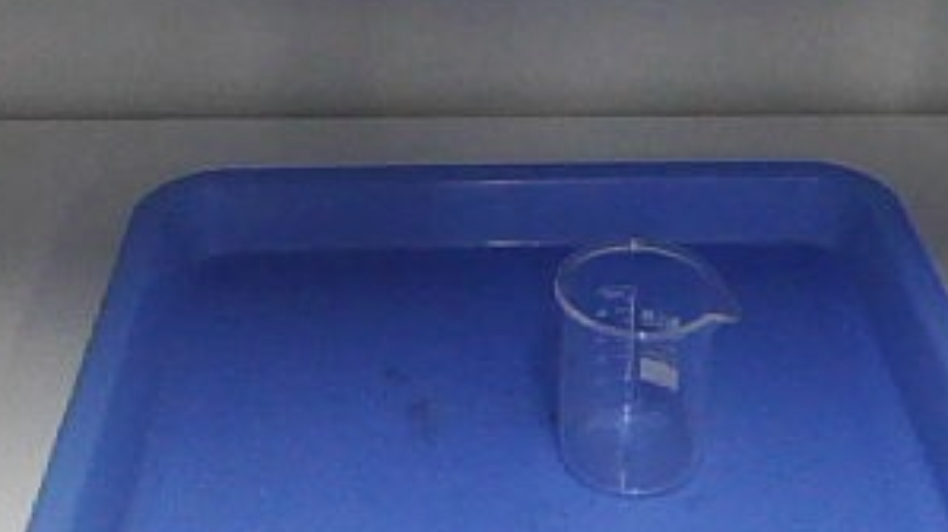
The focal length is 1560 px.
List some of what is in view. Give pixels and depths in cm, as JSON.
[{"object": "clear glass beaker", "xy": [626, 403], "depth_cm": 58.6}, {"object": "blue plastic tray", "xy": [296, 406], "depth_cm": 59.7}]
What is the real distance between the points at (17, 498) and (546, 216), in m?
0.251
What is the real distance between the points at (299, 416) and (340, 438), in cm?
2.2
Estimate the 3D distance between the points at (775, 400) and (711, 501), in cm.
6.7
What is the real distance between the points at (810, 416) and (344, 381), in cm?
18.0
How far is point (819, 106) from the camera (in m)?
0.816
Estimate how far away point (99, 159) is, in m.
0.766
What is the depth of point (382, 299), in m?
0.659
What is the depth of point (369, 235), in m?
0.691
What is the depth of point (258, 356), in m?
0.624
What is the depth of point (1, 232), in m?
0.713
